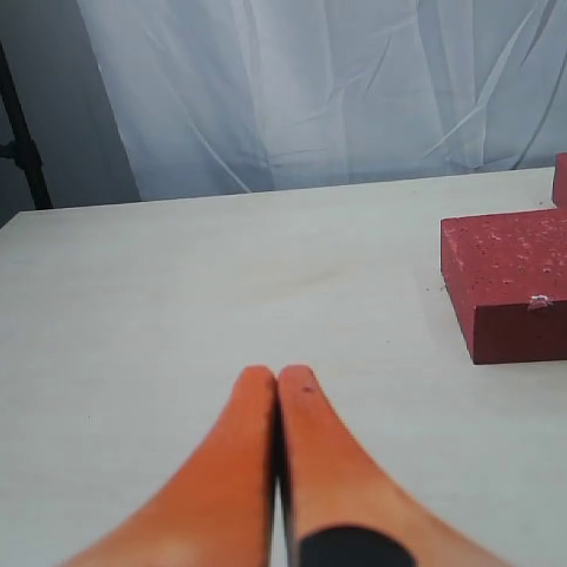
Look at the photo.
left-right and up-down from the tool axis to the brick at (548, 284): 7 inches to the right and 3 inches down
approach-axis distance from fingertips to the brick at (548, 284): 10 inches
